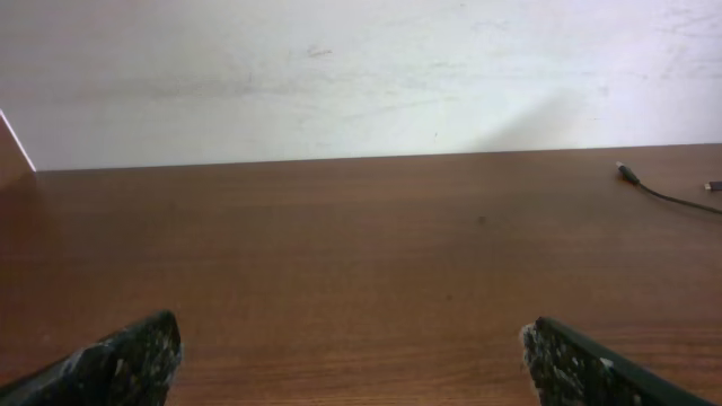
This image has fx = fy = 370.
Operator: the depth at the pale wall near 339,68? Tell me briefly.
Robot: In camera coordinates, the pale wall near 339,68 has a depth of 555 millimetres.
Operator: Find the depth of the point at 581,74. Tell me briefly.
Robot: From the viewpoint of this photo, the point at 581,74 is 564 millimetres away.
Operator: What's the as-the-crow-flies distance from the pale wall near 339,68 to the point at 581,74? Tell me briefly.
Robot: The pale wall near 339,68 and the point at 581,74 are 376 millimetres apart.
